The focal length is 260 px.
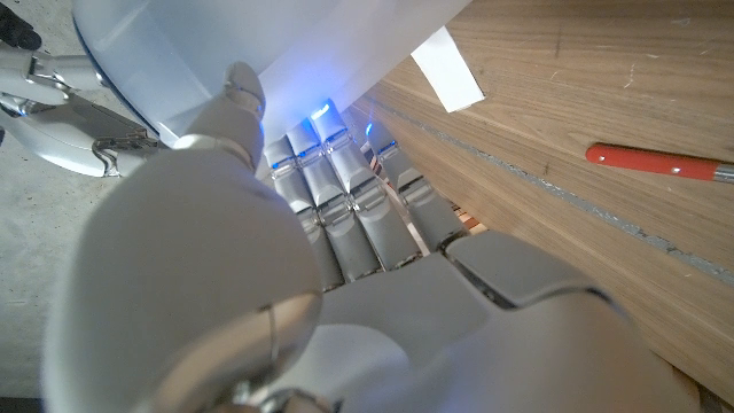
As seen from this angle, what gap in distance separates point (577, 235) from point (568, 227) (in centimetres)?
1.5

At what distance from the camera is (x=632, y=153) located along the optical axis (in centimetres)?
23.1

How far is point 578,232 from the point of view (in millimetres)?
371

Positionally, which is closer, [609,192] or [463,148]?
[609,192]

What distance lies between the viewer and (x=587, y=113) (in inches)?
9.74

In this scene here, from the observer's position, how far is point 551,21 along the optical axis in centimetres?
22.1

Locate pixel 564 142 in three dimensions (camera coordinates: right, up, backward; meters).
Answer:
(0.229, 0.072, -0.290)

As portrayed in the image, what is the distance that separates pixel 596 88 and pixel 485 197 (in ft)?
1.064

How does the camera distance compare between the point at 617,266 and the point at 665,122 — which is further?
the point at 617,266

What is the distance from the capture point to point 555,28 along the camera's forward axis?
0.222 metres

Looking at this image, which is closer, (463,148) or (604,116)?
(604,116)

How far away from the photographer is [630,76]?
201 millimetres

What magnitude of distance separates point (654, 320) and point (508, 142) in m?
0.307

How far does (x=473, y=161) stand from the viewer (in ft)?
1.572

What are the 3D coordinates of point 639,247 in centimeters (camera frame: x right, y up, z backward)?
(32.7, -3.7, -30.2)

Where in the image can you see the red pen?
[660,163]

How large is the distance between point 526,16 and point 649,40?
3.61 inches

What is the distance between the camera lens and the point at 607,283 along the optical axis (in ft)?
1.298
